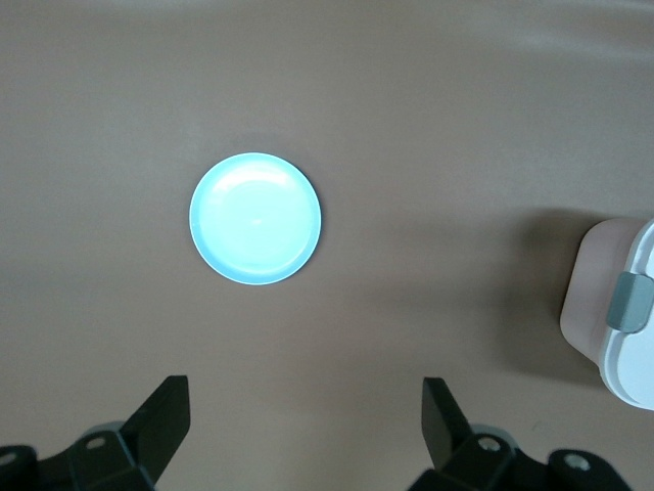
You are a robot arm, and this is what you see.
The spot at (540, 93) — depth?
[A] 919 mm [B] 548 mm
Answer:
B
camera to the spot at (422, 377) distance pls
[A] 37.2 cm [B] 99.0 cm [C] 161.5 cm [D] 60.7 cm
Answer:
D
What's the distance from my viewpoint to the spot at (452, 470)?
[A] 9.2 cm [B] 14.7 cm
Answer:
A
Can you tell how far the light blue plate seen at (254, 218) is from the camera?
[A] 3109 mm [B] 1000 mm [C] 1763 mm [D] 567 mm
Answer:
D
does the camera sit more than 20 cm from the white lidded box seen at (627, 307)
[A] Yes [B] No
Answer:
A
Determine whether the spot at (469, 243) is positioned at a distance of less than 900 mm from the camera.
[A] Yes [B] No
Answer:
A
